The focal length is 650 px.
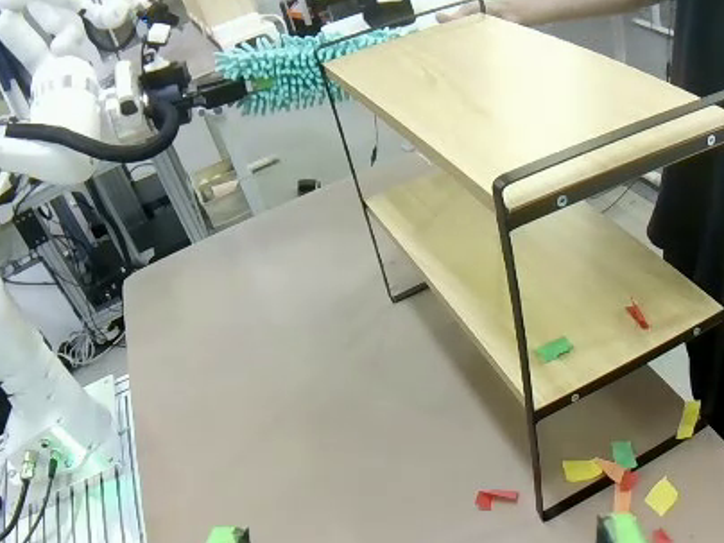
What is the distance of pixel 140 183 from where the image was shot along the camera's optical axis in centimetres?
310.3

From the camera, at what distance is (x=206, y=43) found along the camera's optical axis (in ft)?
7.82

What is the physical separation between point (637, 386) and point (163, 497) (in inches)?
22.05

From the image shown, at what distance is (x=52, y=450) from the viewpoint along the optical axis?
94.6cm

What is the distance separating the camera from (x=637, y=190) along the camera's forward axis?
8.035 feet

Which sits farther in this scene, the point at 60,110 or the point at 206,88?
the point at 206,88

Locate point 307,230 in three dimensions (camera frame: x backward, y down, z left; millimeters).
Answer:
(-1091, -70, 92)

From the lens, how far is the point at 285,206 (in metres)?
1.18

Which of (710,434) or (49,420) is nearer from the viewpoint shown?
(710,434)

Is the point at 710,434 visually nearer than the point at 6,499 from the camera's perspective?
Yes

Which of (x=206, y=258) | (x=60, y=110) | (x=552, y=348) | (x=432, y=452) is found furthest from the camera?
(x=206, y=258)

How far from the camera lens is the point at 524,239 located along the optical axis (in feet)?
2.12

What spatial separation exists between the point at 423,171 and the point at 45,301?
1875 mm

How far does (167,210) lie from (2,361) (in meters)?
2.13

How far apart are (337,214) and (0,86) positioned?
229.7 cm

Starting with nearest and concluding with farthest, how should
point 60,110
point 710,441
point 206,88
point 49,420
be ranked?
point 710,441 → point 60,110 → point 206,88 → point 49,420

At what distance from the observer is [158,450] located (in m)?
0.78

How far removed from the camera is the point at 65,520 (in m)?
0.90

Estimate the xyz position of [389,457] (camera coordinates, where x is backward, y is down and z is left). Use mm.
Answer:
(-674, 199, -29)

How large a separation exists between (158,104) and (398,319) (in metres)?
0.44

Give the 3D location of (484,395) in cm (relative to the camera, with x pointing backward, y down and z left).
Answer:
(-70.8, 13.8, -13.8)

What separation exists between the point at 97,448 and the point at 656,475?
33.38 inches

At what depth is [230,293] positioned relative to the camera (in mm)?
1004
